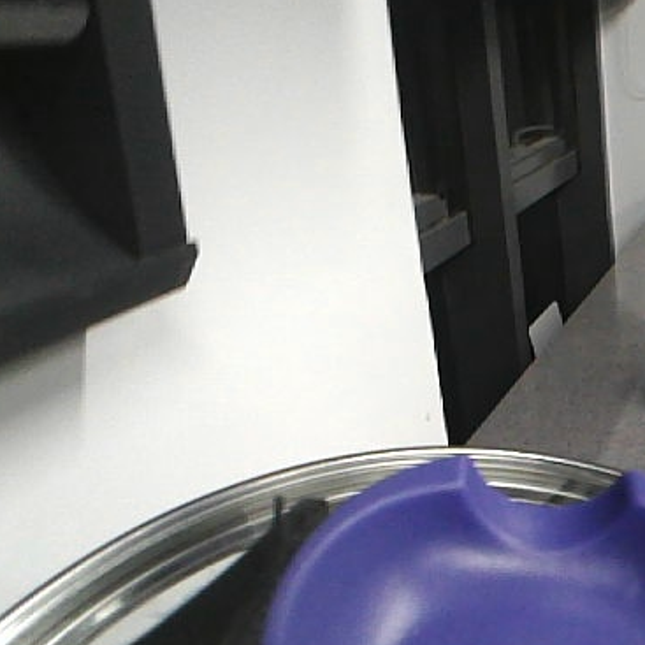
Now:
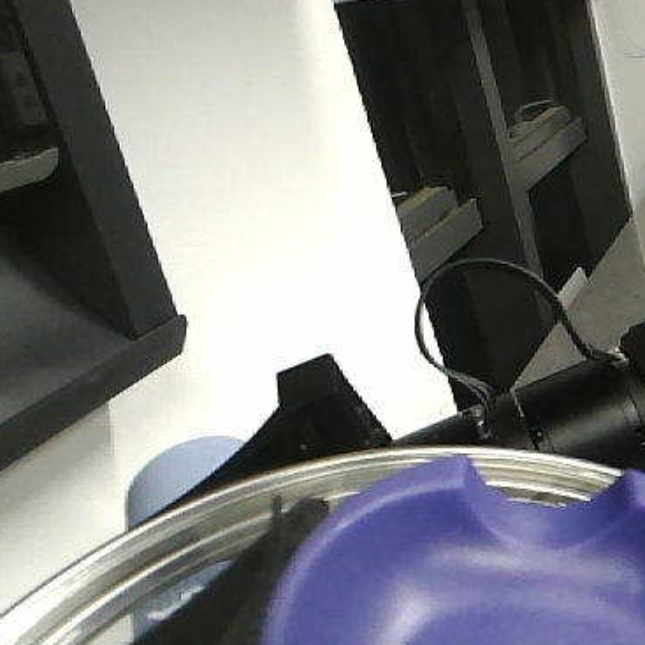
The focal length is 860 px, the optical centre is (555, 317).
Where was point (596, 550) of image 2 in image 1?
moved
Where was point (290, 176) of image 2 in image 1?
[315, 126]
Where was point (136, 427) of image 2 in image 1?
[113, 372]
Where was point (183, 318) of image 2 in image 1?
[193, 248]
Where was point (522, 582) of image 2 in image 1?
moved
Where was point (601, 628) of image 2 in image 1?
moved
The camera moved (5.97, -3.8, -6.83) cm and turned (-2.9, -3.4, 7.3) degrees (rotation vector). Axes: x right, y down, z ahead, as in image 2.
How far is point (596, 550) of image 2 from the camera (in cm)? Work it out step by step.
Same point in image 1: it moved, so can't triangulate
Depth by eye ≈ 9.6 cm
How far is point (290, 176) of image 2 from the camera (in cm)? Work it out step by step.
Same point in image 1: (315, 126)
Lens distortion: small
Without the rotation = (315, 126) rotated by (2.9, 3.4, -7.3) degrees = (342, 112)
Shift in y = 112 - 176 = -64 px
Pixels from centre = 112 - 317 = -205 px
Depth = (focal length × move down - pixels from centre × move ahead) / shift = (860 × (-3.8) - (-205) × (-6.83)) / (-64) = (-3268 - 1400.15) / (-64) = -4668.15 / (-64) = 72.9 cm
